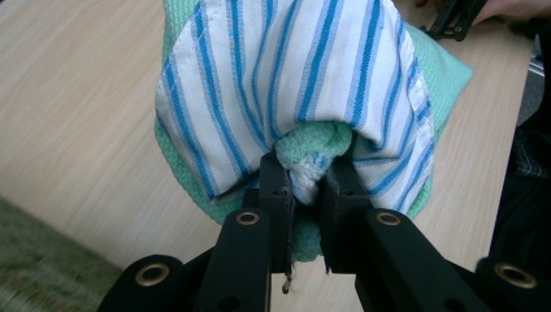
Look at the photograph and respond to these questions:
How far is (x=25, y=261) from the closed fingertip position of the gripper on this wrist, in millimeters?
179

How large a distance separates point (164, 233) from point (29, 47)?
0.263 metres

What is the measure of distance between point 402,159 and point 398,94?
0.020m

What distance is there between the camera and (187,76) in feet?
0.289

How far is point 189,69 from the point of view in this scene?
8.8 cm

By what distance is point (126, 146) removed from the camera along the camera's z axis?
28.4cm

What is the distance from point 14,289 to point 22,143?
19.8 centimetres

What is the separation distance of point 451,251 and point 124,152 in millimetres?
338

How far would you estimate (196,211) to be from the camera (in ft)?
0.878

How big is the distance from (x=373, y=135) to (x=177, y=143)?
0.207ft

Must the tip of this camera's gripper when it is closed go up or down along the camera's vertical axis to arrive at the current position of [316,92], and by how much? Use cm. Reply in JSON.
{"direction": "up", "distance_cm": 2.4}

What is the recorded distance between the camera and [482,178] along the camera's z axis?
0.300 metres

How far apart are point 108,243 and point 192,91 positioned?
9.02 inches

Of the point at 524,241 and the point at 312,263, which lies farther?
the point at 524,241

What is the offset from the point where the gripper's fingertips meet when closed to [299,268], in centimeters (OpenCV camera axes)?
(1.2, 9.5, 14.4)

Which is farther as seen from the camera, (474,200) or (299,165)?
(474,200)

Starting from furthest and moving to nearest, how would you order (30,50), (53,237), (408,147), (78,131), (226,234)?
(30,50), (78,131), (53,237), (408,147), (226,234)

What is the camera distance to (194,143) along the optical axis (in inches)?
3.68

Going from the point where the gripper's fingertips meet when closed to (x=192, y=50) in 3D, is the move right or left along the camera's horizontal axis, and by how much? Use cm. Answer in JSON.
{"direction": "left", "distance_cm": 3.5}

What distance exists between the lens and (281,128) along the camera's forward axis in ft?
0.275

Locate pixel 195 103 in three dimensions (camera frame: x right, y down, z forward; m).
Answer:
(-0.026, -0.017, 0.090)

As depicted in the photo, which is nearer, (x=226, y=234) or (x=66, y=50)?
(x=226, y=234)

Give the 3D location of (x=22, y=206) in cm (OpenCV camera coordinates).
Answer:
(-23.4, 4.6, 25.9)

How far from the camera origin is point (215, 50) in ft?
0.286

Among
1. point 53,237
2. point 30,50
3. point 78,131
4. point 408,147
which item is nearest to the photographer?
point 408,147

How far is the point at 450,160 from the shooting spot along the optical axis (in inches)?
11.95

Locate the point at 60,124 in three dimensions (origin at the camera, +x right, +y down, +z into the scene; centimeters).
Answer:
(-22.0, -3.3, 28.6)
